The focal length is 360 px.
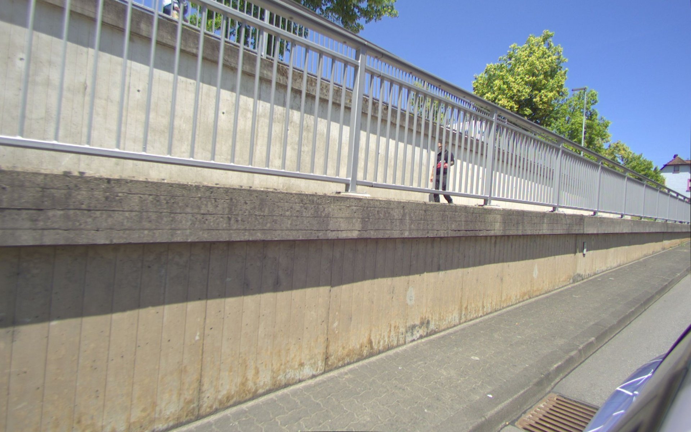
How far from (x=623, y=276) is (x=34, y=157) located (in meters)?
10.4

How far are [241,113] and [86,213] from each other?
3.57ft

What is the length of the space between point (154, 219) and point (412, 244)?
2358mm

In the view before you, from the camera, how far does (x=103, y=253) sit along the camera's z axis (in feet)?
6.07

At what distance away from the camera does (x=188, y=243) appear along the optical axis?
6.92 ft

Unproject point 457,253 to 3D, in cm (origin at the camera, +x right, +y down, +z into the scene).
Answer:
(133, 46, 406)

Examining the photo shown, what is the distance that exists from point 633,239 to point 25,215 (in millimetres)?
12340

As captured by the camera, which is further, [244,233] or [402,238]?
[402,238]

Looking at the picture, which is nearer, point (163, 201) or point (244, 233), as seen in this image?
point (163, 201)

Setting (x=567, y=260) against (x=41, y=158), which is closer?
(x=41, y=158)

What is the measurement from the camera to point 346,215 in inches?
111

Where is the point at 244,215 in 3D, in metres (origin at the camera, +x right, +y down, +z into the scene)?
(-0.61, 0.02, 2.27)

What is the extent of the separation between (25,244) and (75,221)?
0.66 ft

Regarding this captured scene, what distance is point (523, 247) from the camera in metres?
5.18

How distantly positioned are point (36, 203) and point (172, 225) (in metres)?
0.59

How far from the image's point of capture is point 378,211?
3.06 metres

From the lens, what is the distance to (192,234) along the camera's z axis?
205cm

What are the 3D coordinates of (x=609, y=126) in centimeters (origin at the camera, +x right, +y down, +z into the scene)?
(2652, -811, 3529)

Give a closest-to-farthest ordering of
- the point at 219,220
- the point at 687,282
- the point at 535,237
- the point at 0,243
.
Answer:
the point at 0,243, the point at 219,220, the point at 535,237, the point at 687,282

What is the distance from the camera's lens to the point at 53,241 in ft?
5.41

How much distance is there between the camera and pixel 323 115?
281 cm

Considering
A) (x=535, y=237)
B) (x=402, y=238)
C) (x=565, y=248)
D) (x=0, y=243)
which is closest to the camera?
(x=0, y=243)

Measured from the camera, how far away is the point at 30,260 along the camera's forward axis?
5.50 feet
